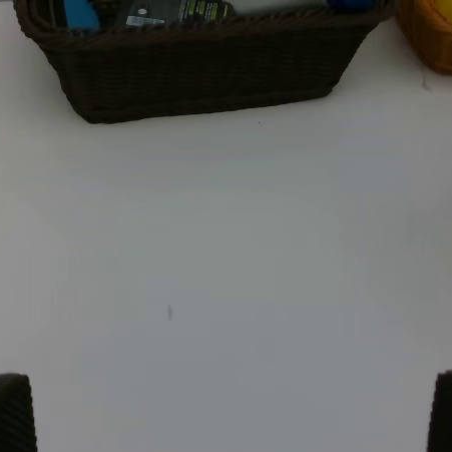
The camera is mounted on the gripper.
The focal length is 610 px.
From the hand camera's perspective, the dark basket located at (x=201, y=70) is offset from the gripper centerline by 1.1 cm up.
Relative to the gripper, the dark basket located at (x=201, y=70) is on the left.
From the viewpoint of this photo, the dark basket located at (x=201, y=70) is 50.1 cm away.
